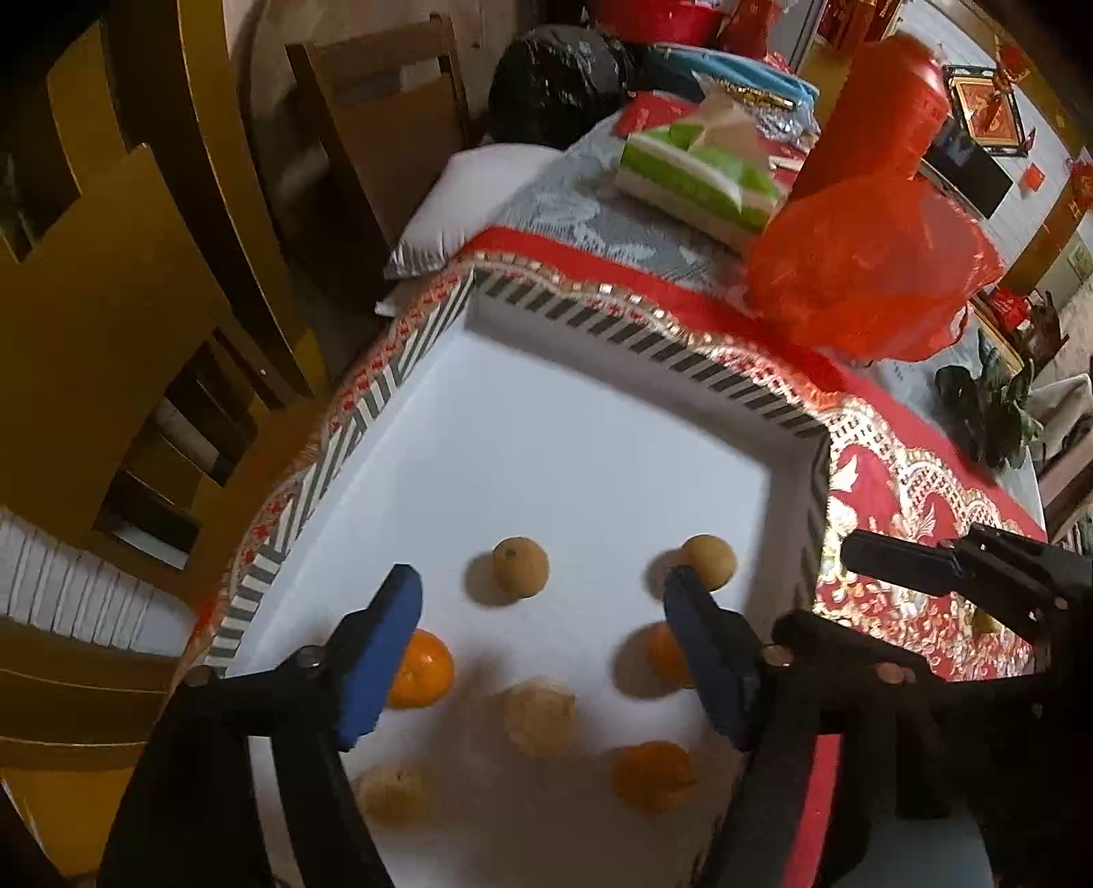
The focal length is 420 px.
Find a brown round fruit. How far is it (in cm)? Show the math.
Position in the image: (521, 568)
Opposite edges: (520, 537), (520, 598)
Apparent size = 598 - 537 = 61 px
Actual size ≈ 2.5 cm
Distance from the camera = focal length · actual size / apparent size = 420 · 2.5 / 61 = 17.2 cm
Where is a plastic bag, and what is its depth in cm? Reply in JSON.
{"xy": [867, 269], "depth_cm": 21.1}
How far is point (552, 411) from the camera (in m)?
0.219
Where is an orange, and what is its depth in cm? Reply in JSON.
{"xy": [427, 670], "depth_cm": 13.6}
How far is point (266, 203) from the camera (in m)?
0.451
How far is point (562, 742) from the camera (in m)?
0.132
